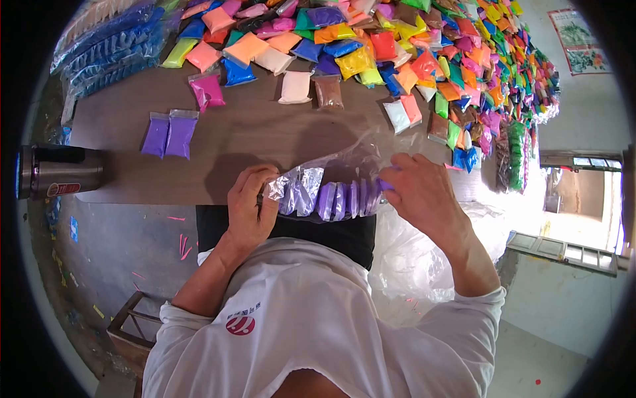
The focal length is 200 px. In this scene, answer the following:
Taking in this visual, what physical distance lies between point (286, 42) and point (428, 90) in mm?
333

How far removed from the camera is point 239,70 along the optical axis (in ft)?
0.838

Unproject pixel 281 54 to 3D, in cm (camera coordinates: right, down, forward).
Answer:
(-7.9, -24.1, 28.0)

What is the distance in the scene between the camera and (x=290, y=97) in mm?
296

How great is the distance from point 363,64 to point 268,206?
0.293m

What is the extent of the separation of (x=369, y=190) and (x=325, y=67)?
0.233 meters

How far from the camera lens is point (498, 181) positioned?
1.814ft

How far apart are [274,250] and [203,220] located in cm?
16.9

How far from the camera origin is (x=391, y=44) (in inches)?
11.76

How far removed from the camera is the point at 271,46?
0.272 m

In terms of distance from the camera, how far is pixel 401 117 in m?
0.361

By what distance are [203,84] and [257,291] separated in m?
0.341

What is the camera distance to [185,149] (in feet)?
0.818

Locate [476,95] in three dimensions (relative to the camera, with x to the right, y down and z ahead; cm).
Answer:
(39.2, -26.5, 38.0)

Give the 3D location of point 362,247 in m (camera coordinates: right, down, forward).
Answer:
(0.078, 0.115, 0.444)

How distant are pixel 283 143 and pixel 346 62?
185mm

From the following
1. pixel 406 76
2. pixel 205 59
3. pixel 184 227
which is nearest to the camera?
pixel 205 59

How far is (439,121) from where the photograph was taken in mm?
403

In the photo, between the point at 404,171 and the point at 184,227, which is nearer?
the point at 404,171

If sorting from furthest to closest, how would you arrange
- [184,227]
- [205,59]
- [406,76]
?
1. [184,227]
2. [406,76]
3. [205,59]

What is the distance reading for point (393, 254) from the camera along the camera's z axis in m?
0.490

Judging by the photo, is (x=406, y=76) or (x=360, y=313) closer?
(x=360, y=313)

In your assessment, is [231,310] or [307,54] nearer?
[231,310]
